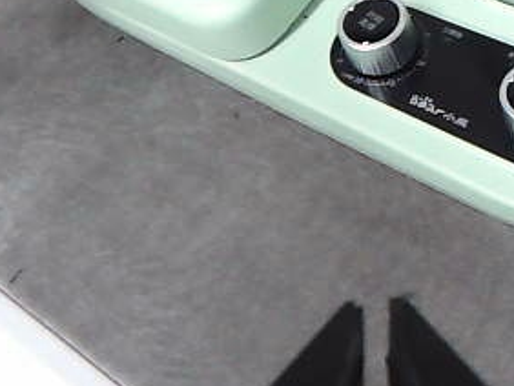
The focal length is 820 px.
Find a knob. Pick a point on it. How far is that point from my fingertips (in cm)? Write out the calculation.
Where the fingertips would meet: pixel (378, 329), depth ≈ 12.3 cm
Knob: pixel (376, 30), depth ≈ 36.3 cm
Forward = object depth − fingertip depth = 36.3 − 12.3 = 24.0 cm
Right of the fingertips ≈ 0.1 cm
Down from the fingertips ≈ -7.5 cm
Straight-line distance = √(forward² + right² + down²) = √(24.0² + 0.1² + (-7.5)²) = 25.1 cm
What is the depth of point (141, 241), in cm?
42.8
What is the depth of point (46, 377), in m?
0.401
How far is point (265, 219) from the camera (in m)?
0.416
